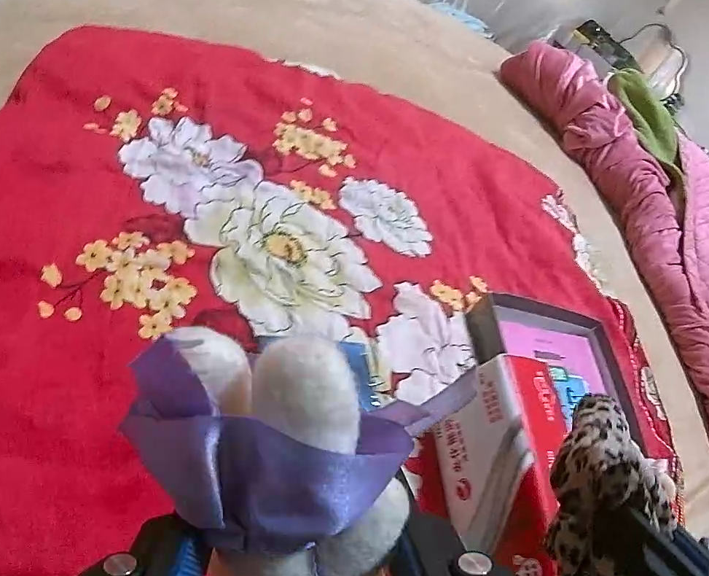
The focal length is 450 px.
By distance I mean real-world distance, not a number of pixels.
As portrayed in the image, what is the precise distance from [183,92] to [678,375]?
92.4 cm

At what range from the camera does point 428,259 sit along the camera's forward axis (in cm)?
47.7

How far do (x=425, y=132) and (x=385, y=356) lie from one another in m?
0.414

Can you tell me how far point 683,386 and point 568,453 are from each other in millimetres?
782

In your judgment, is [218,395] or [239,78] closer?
[218,395]

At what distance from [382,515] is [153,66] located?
555mm

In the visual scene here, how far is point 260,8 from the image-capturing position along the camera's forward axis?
0.770m

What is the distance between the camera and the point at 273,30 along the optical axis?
704mm

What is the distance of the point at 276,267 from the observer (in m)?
0.369

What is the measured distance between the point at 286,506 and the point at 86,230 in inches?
12.63

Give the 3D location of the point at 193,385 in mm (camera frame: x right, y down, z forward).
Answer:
(-28, 17, 73)

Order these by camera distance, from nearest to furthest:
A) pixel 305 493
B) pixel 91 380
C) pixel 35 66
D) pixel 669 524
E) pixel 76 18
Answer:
pixel 305 493
pixel 669 524
pixel 91 380
pixel 35 66
pixel 76 18

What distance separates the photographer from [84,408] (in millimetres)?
231

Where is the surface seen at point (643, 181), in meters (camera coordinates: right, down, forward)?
(0.690, -0.281, 0.887)

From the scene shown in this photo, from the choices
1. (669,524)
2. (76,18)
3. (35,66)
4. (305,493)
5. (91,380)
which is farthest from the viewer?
(76,18)

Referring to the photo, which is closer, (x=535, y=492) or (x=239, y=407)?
(x=239, y=407)

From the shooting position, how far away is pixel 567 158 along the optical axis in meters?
1.034

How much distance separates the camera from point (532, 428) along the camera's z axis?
277 millimetres

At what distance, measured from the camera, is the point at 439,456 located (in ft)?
1.073

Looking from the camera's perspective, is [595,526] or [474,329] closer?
[595,526]

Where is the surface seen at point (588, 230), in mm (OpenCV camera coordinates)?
(464, -128, 800)

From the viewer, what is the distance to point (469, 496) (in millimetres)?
289

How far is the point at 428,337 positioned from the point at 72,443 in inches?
11.86
